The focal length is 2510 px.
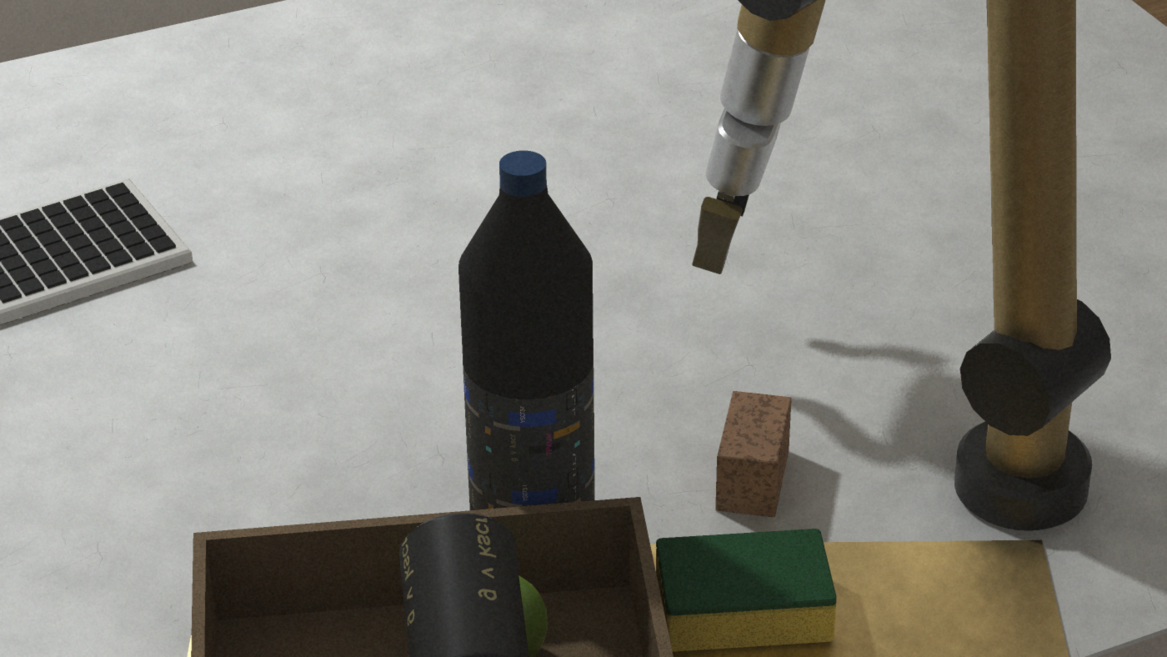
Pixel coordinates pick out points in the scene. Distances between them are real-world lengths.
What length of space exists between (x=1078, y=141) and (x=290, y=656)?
0.90 m

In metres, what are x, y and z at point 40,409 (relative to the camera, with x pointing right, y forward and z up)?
(-0.412, 1.906, -0.062)

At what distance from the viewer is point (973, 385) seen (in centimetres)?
174.4

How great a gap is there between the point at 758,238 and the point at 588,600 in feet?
1.54

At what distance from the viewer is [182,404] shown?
6.265ft

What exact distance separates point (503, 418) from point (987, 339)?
33.8 cm

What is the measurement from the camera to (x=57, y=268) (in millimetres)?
2029

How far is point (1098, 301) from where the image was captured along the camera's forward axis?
6.585 feet

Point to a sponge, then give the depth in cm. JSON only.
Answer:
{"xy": [746, 589], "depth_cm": 167.3}

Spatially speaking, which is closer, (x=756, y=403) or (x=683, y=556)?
(x=683, y=556)

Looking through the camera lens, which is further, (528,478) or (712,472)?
(712,472)

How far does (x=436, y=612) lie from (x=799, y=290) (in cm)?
58.8

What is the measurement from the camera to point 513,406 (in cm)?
165.8

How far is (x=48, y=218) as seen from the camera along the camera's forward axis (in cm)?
209.3

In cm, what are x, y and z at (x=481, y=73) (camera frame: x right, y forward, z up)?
(-9.4, 230.7, 23.4)

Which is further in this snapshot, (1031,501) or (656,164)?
(656,164)

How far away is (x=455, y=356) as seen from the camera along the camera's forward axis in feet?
6.42

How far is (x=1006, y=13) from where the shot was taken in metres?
1.59

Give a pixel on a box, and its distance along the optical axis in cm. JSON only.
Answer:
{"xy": [753, 453], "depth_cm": 177.4}
